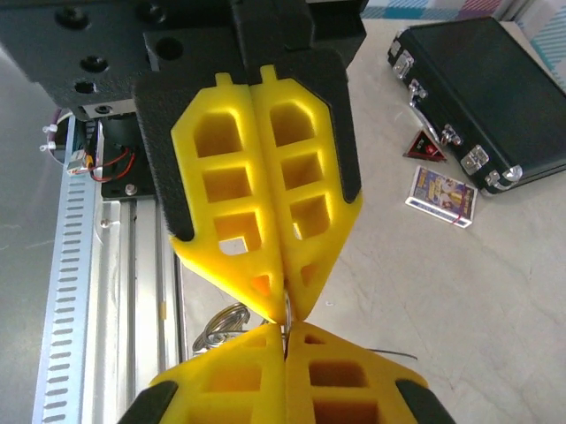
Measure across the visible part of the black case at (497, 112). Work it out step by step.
Actual size ≈ 29.9 cm
Edges: (419, 25), (551, 173)
Apparent size = √((551 − 419)² + (173 − 25)²) = 198 px
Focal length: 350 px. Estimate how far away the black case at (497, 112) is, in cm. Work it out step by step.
Distance from the camera = focal length × actual size ÷ apparent size = 350 × 29.9 ÷ 198 = 52.9 cm
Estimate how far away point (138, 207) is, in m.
0.42
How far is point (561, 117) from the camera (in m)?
0.50
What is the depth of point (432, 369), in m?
0.39
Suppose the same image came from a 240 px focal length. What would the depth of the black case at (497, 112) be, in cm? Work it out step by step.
Distance from the camera = focal length × actual size ÷ apparent size = 240 × 29.9 ÷ 198 = 36.2 cm
